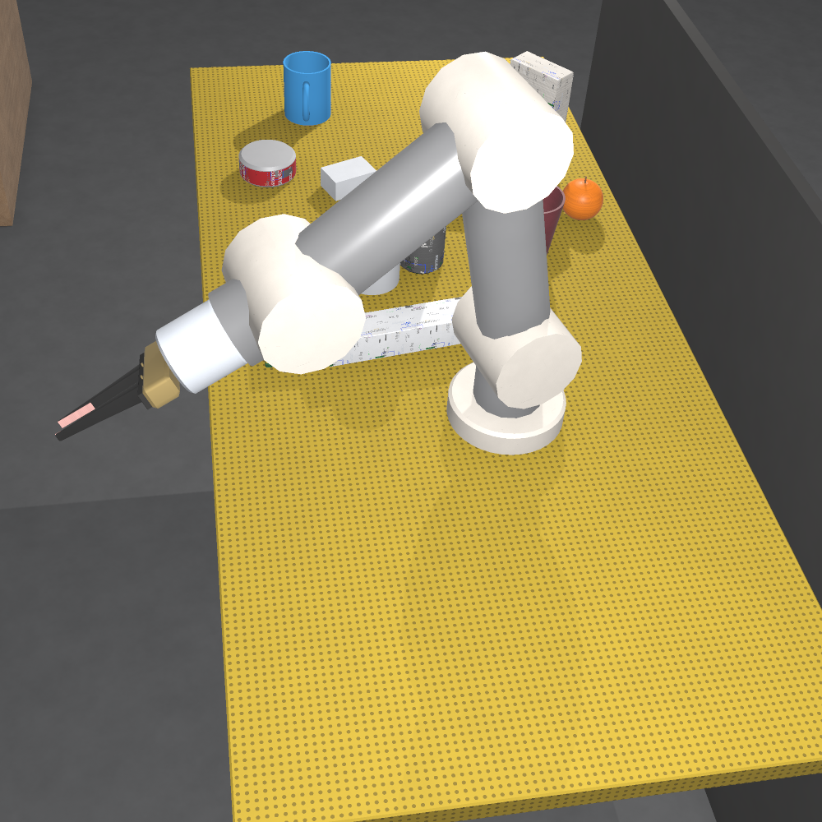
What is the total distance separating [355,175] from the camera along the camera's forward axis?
1.710 m

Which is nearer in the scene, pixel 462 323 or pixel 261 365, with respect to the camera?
pixel 462 323

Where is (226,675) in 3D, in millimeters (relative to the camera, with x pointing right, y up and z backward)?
(-179, -257, -1128)

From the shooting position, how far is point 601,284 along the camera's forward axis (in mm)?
1604

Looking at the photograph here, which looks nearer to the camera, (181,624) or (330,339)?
(330,339)

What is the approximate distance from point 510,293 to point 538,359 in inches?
3.76

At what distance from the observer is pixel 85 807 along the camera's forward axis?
69.57 inches

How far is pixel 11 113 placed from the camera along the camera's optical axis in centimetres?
292.3

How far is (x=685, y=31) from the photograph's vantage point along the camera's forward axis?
5.537ft

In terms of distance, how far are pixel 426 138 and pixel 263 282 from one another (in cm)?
20.4

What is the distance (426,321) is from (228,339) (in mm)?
413

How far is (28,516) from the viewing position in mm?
2169

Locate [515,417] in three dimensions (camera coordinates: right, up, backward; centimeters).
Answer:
(12.2, -0.7, -135.4)

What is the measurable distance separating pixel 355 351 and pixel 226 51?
233.5 centimetres

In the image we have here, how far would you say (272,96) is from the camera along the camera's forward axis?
6.310 ft

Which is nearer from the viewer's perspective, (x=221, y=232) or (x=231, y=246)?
(x=231, y=246)

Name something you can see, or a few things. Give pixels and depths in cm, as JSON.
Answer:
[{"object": "can", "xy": [267, 163], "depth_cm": 171.5}, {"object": "block", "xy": [344, 176], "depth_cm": 170.7}]

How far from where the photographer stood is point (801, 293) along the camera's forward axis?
4.621 ft
